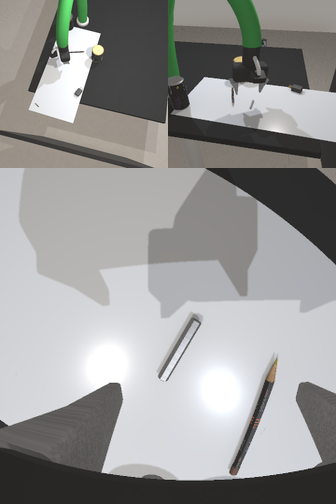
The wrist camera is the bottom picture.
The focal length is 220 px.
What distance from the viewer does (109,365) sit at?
0.165 m

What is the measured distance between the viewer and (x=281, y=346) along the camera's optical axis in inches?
6.24

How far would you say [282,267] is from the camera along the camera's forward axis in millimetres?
141

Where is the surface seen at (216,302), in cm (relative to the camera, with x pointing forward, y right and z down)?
(15.0, 3.3, -2.3)

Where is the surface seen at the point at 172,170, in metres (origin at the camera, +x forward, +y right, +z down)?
(0.124, 0.000, -0.112)

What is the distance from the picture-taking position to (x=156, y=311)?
0.153 m

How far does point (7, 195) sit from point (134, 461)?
26.4cm

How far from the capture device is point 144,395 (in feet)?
0.565

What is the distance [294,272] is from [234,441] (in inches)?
6.11

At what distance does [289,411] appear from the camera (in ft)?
0.580

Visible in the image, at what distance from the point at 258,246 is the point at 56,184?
0.510 ft

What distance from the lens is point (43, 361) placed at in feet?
0.545

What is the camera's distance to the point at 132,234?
0.452 ft

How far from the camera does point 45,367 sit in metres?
0.167

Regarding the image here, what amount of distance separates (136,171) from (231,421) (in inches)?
8.25

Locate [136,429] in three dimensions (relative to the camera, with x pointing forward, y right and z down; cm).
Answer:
(18.3, -2.8, 8.0)

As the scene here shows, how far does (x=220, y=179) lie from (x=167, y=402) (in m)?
0.171
